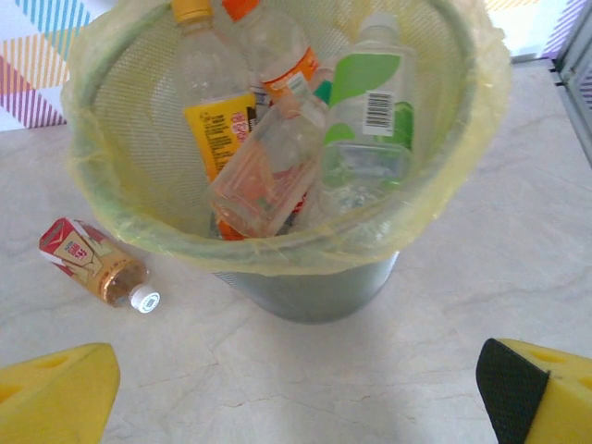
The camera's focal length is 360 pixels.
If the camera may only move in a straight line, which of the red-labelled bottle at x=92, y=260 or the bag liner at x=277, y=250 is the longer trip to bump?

The red-labelled bottle.

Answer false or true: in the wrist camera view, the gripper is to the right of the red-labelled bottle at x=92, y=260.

True.

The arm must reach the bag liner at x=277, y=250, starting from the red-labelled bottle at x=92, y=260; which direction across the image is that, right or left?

Right.

